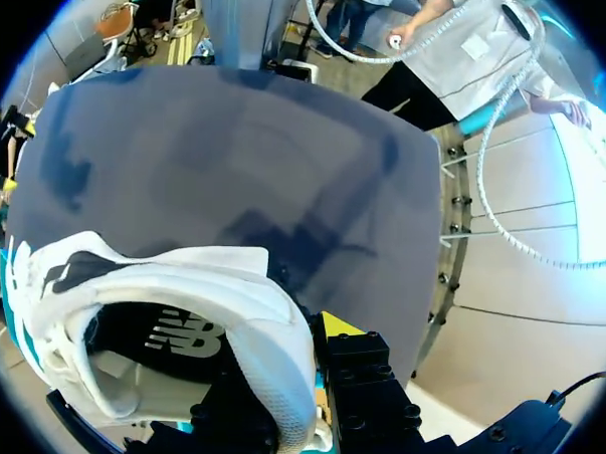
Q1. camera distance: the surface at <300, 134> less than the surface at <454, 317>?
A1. yes

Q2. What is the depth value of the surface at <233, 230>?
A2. 398 mm

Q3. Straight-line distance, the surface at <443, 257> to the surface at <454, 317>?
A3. 521 mm

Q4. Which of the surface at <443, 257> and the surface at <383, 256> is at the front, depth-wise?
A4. the surface at <383, 256>

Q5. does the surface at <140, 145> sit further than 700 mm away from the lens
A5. no

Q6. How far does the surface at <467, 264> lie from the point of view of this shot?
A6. 1383 mm

